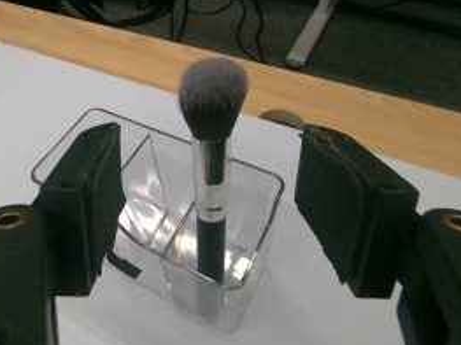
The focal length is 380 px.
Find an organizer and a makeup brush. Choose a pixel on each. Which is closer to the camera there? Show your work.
Organizer: at (156, 235), depth ≈ 29.1 cm
Makeup brush: at (212, 90), depth ≈ 17.0 cm
Depths: 17.0 < 29.1
Closer: makeup brush
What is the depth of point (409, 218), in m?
0.072
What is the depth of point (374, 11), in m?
1.616
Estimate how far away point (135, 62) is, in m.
0.460
